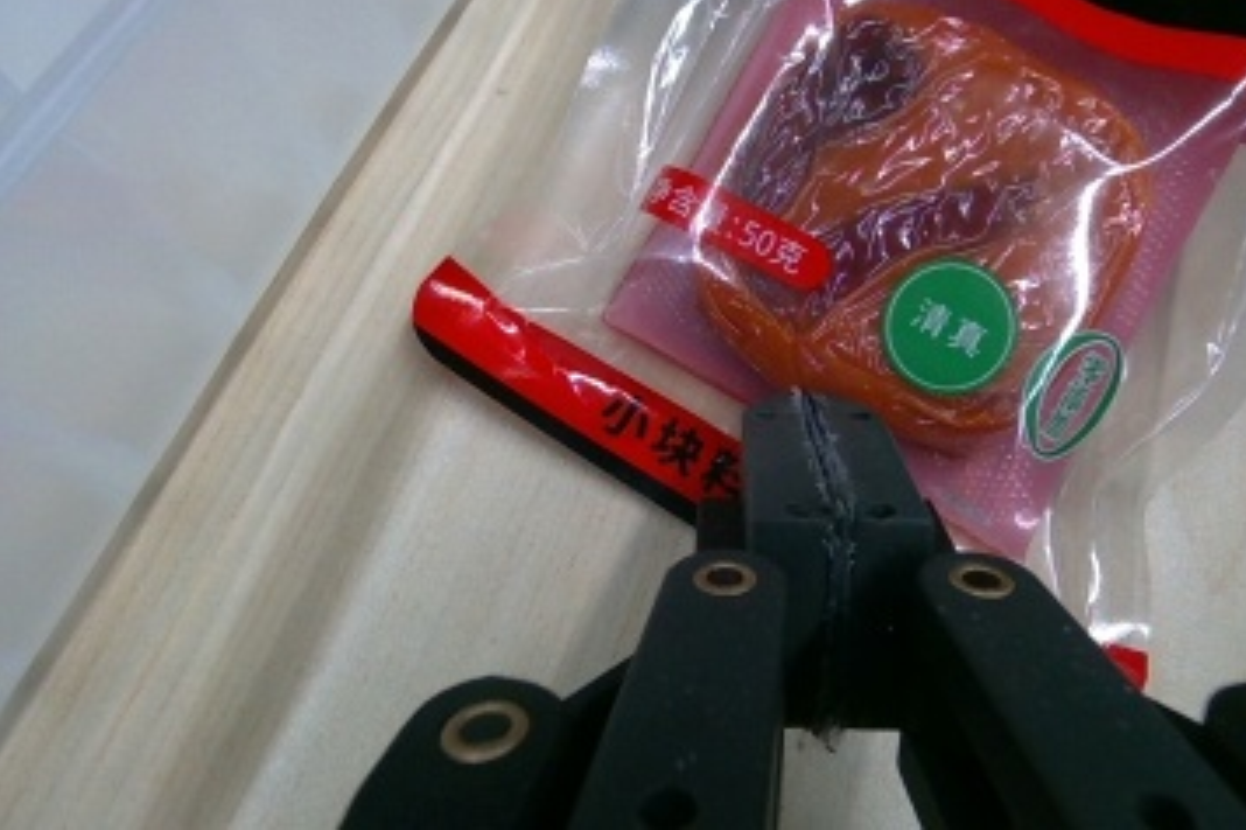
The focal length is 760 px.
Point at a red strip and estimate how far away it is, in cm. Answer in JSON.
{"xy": [705, 208], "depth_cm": 11.8}
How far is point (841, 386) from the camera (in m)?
0.10
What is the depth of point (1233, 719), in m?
0.06
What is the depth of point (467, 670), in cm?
10.2
